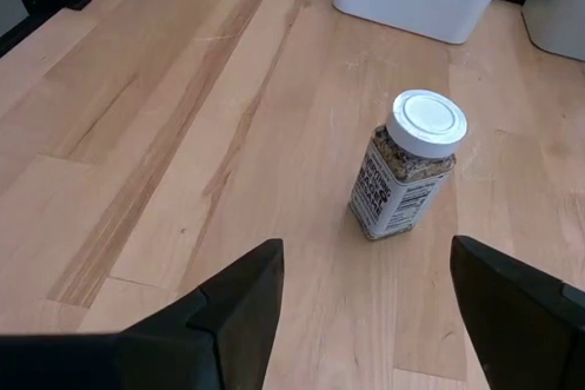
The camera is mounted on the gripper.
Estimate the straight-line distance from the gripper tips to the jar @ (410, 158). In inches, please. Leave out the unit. 4.8
